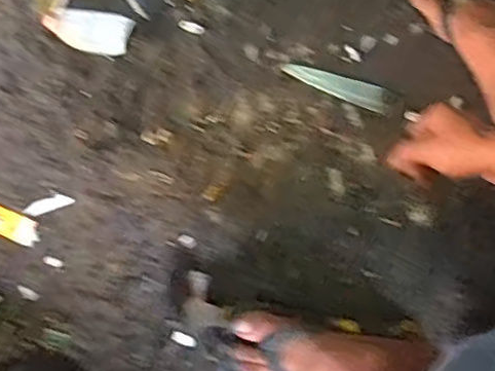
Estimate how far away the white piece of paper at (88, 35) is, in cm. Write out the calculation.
Opposite edges: (40, 21), (130, 36)
Actual size ≈ 12.3 cm
Size in pixels = √((130 - 40)² + (36 - 21)²) = 91 px
Focal length ≈ 640 px
Depth = focal length × actual size / size in pixels = 640 × 12.3 / 91 = 86.5 cm
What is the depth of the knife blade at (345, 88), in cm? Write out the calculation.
Opposite edges: (280, 67), (393, 105)
Actual size ≈ 15.6 cm
Size in pixels = √((393 - 280)² + (105 - 67)²) = 119 px
Depth = focal length × actual size / size in pixels = 640 × 15.6 / 119 = 83.9 cm
